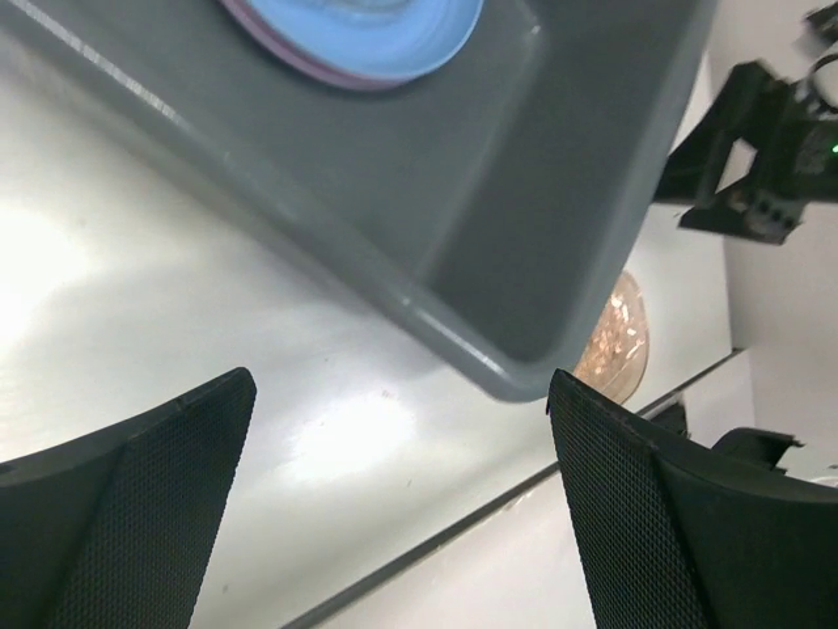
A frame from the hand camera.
- TCP to the blue plate at (402, 46) along tool axis (metres): 0.27
